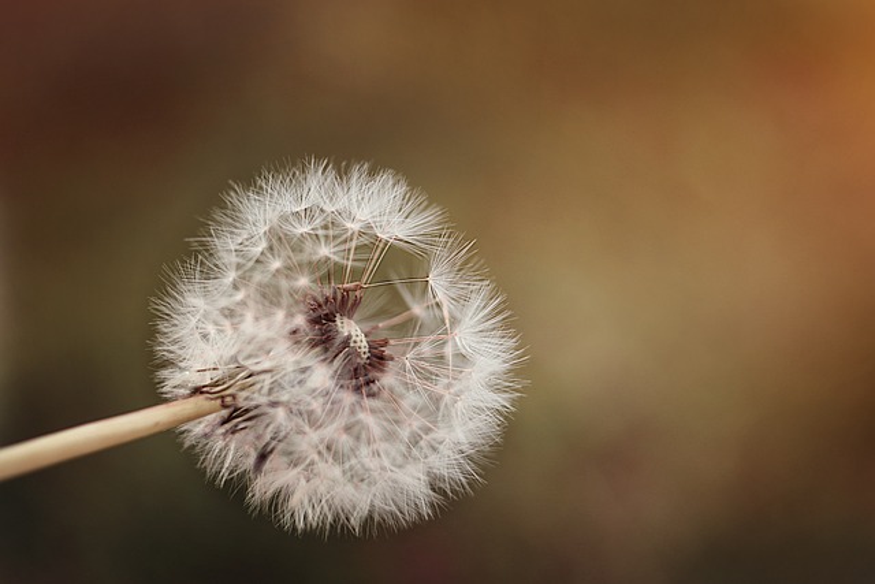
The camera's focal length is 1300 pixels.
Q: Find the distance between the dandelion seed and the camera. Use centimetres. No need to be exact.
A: approx. 14 cm
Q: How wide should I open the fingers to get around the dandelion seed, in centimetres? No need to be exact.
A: approx. 4 cm
